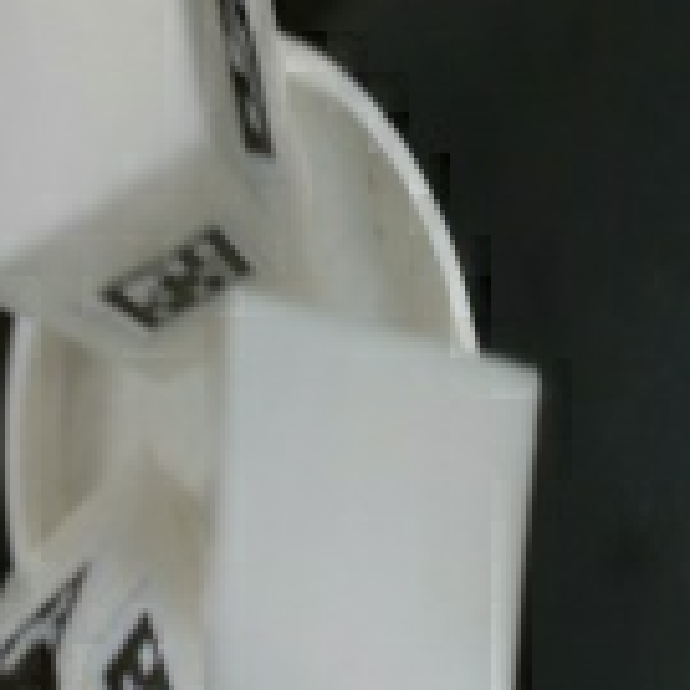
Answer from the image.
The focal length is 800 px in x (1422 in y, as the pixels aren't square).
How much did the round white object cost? The photo can't show its price.
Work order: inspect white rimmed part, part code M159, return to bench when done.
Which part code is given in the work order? The part code is M159.
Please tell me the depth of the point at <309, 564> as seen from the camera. The point at <309, 564> is at a depth of 3.8 inches.
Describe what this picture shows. A blurry close-up shows a round, rimmed white object partly covered by white block-like pieces, some with black-and-white printed markers, against a dark background.
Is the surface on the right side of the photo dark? Yes, it's dark.
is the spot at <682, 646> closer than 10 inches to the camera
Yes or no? yes
